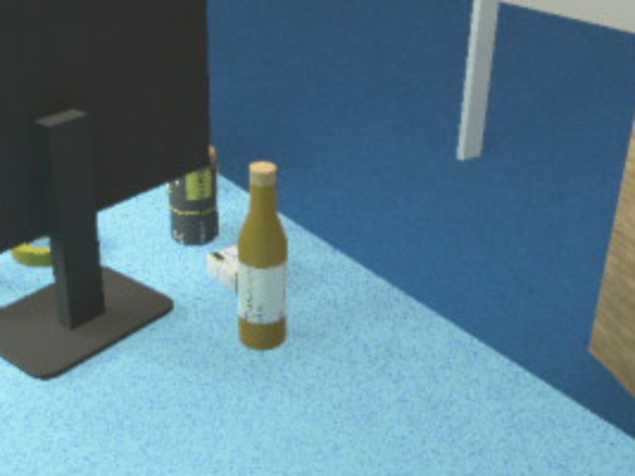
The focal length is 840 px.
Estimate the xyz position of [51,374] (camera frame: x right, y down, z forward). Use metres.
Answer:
(-0.308, 0.157, 0.970)

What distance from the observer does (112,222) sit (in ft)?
4.368

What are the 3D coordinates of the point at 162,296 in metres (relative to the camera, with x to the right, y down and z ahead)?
(-0.207, 0.077, 1.124)

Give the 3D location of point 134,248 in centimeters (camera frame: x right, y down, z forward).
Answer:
(-27.6, 1.5, 125.8)

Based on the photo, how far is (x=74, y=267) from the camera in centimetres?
101.6

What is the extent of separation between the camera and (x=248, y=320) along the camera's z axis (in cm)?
102.4

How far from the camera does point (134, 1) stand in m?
0.995

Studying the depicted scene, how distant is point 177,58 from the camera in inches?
42.60

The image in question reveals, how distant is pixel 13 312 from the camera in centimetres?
107.6

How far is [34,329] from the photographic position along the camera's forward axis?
3.428ft

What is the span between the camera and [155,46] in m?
1.046

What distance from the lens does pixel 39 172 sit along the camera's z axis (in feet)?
3.155
